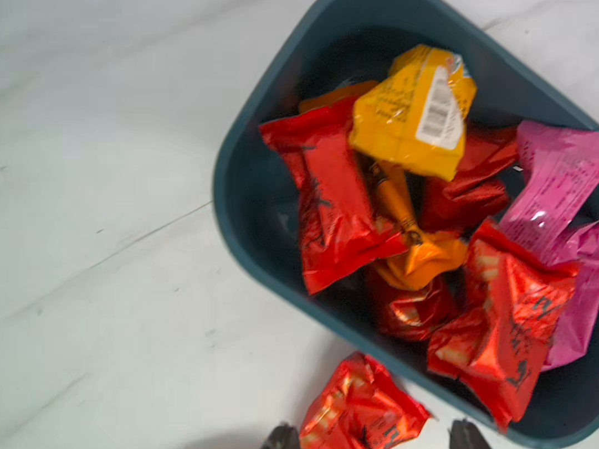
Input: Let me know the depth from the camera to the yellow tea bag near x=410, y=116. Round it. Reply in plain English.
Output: The yellow tea bag near x=410, y=116 sits 17 centimeters from the camera.
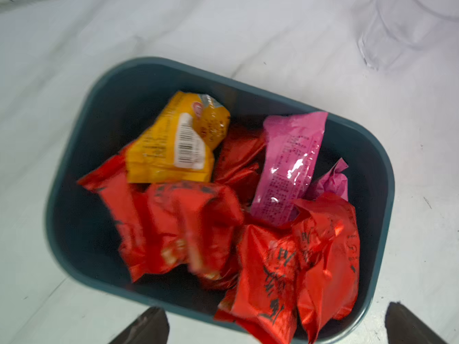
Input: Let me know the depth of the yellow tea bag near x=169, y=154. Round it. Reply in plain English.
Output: The yellow tea bag near x=169, y=154 sits 16 centimeters from the camera.
